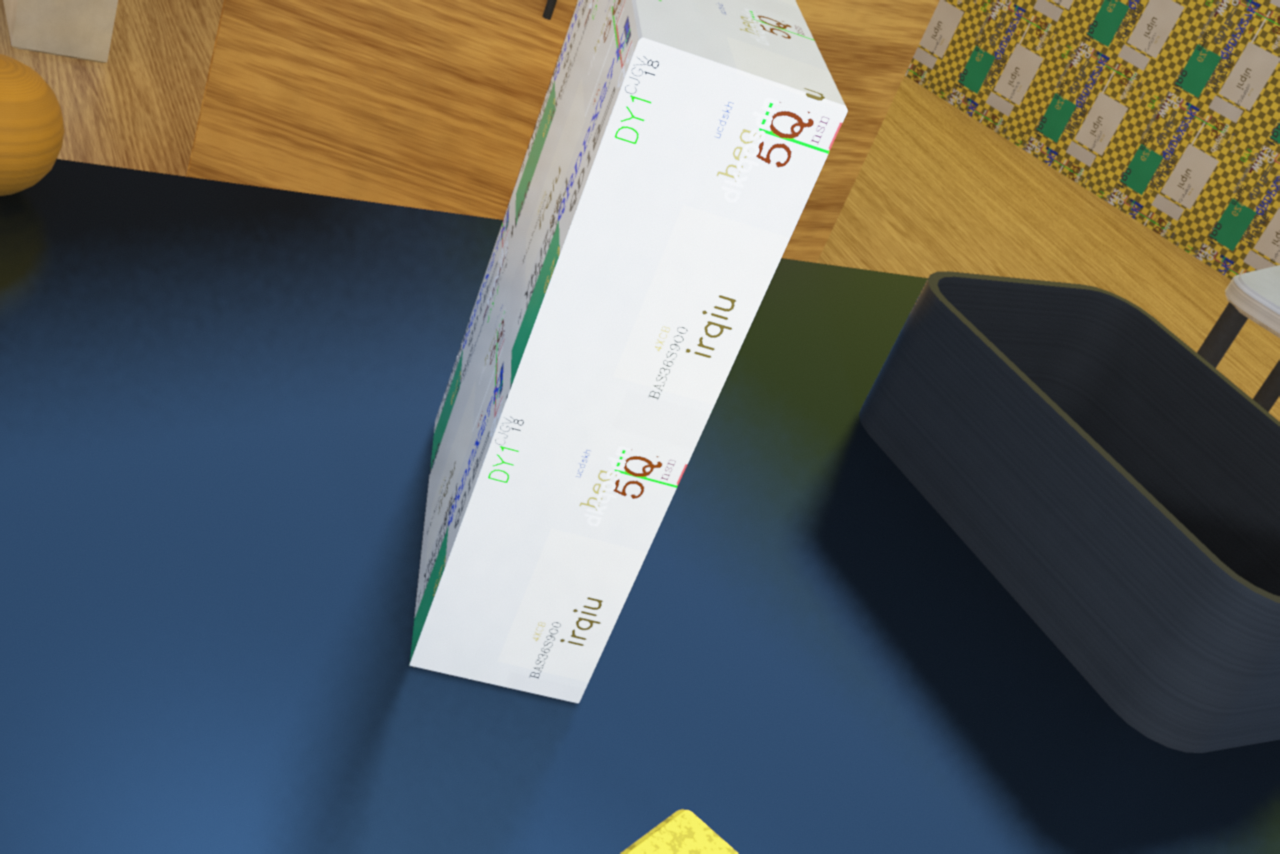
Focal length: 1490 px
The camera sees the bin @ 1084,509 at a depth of 62.0 cm.
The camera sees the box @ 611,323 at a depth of 41.8 cm.
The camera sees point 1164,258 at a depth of 327.6 cm.
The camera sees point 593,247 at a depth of 40.4 cm.
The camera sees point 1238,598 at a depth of 56.3 cm.
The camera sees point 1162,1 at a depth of 332.2 cm.
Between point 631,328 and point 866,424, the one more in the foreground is point 631,328.
